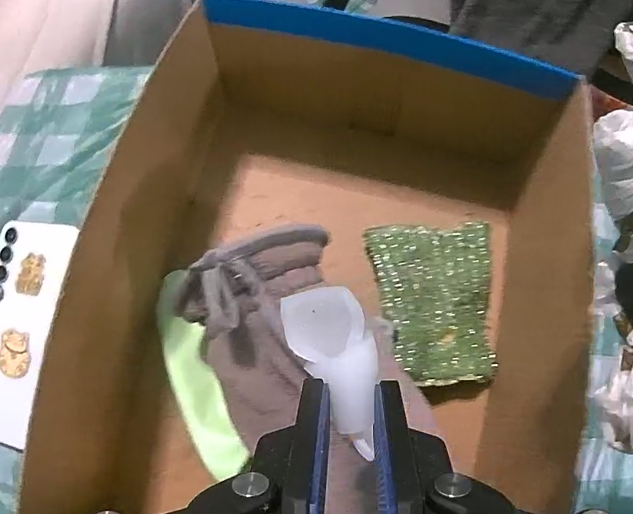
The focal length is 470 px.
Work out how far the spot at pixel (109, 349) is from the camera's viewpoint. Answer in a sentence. The z-distance from the camera to the spot at pixel (109, 349) is 9.0 in.
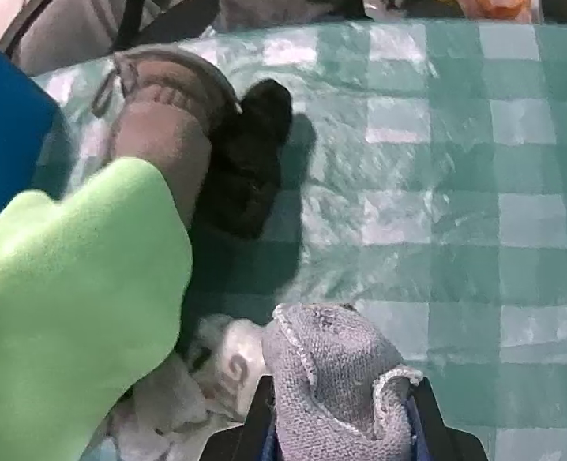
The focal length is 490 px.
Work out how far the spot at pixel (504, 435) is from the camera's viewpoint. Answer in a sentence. The z-distance from the camera to the spot at pixel (504, 435) is 7.4 in.
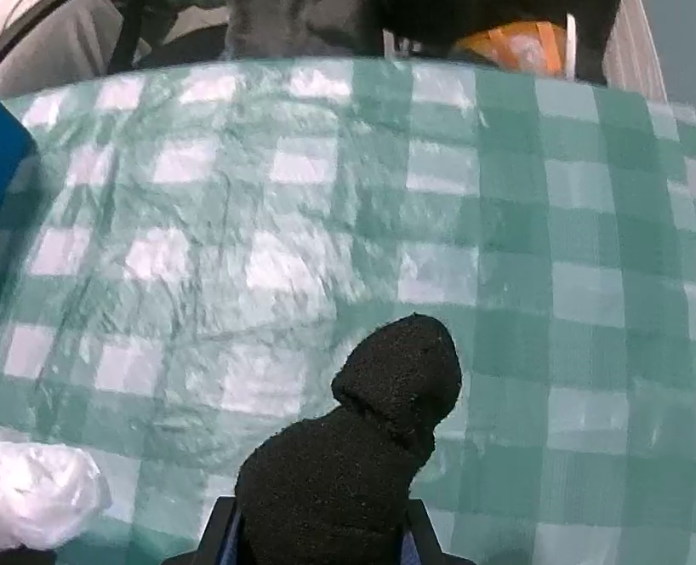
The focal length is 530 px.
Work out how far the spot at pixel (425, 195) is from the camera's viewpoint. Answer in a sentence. The z-distance from the camera to the spot at pixel (425, 195) is 9.9 in.
